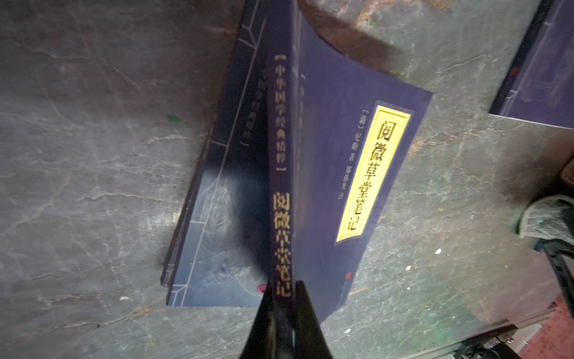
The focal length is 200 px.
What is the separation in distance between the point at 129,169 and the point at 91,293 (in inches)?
3.88

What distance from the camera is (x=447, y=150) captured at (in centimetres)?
20.1

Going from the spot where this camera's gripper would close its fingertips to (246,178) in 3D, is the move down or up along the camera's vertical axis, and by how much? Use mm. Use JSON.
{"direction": "up", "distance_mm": 50}

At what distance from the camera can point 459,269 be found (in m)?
0.309

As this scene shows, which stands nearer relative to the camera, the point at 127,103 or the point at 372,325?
the point at 127,103

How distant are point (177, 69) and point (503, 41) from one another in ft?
0.846

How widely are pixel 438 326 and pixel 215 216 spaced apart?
47.0 cm

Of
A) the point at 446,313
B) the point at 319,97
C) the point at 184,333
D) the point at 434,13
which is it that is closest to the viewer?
the point at 319,97

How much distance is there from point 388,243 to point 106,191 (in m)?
0.259

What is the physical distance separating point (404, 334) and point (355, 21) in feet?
1.407

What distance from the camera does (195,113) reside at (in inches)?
4.86

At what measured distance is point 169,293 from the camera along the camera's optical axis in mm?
141

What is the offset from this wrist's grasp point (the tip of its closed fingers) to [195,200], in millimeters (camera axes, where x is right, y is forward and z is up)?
(-54, 27, 38)

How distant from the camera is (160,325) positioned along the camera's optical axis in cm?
17.8

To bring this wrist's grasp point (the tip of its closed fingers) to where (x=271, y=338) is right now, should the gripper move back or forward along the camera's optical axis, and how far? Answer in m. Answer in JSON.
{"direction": "back", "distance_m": 0.029}

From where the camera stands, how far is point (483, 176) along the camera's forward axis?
235mm

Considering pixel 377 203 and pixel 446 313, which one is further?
pixel 446 313

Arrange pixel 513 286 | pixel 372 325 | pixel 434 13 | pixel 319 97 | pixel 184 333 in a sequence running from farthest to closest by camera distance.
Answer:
1. pixel 513 286
2. pixel 372 325
3. pixel 184 333
4. pixel 434 13
5. pixel 319 97

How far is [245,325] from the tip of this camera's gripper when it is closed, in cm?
15.5

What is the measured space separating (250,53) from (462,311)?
0.537 meters

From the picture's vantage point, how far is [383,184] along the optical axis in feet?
0.501

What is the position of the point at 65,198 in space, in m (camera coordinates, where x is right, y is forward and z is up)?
(-0.130, 0.120, -0.011)

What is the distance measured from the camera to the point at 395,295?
280 millimetres

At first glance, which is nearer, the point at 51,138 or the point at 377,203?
the point at 51,138

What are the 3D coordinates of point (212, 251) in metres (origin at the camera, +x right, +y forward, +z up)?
(-0.050, 0.141, -0.048)

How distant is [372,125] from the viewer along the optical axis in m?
0.124

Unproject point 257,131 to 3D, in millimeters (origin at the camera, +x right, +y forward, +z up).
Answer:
(-16, 117, 25)
